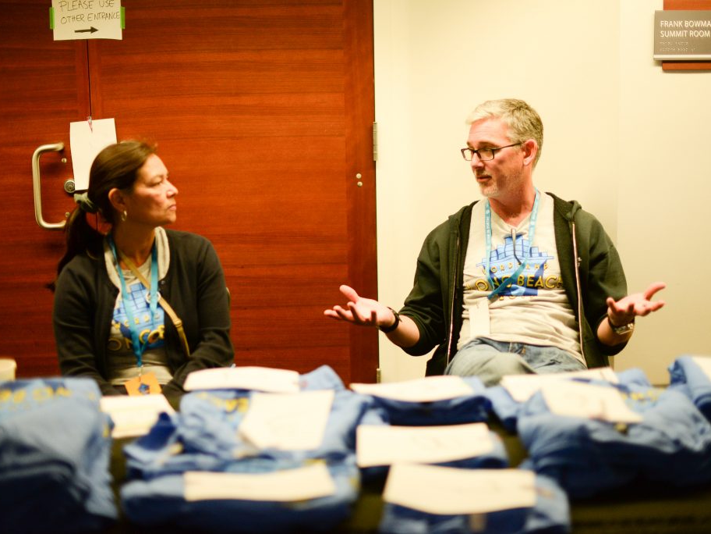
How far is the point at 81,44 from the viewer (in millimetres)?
2685

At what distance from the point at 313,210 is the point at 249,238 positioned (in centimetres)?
31

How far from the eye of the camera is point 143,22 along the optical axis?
2.68 meters

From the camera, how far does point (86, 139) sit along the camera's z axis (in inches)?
107

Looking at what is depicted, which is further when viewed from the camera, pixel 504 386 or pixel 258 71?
pixel 258 71

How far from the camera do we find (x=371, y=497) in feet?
2.50

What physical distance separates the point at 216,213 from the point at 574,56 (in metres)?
1.60

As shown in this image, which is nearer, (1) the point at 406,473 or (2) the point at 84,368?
(1) the point at 406,473

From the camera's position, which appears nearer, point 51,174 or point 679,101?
point 679,101

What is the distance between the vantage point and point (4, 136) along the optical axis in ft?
8.96

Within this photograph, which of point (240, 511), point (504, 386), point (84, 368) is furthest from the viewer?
point (84, 368)

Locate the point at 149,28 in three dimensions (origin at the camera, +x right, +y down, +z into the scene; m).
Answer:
(-0.87, -1.01, 2.68)

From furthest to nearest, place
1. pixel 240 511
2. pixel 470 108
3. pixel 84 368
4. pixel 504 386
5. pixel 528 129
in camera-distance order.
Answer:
1. pixel 470 108
2. pixel 528 129
3. pixel 84 368
4. pixel 504 386
5. pixel 240 511

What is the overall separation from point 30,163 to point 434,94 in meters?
1.77

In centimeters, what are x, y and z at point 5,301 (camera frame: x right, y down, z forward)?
(-154, 15, 279)

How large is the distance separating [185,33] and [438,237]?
1.48 m

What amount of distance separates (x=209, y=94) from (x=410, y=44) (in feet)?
2.93

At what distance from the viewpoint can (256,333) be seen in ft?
9.27

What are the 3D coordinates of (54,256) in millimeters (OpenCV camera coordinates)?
(-1326, -46, 2794)

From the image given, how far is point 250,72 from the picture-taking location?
2.71m

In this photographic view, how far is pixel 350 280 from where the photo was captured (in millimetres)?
2825

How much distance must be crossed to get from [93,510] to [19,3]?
2.62m

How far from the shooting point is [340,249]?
2.81 m
